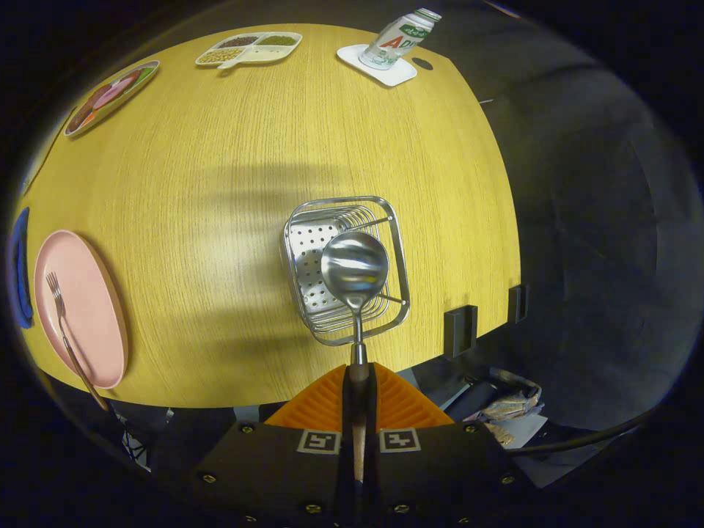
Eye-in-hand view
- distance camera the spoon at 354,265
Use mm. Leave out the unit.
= 142
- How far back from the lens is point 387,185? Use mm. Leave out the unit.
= 291
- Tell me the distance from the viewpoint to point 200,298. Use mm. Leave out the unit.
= 208
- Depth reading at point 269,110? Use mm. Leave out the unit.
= 233
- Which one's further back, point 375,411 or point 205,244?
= point 205,244
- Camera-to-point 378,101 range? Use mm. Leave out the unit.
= 290
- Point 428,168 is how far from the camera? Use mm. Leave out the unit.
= 319
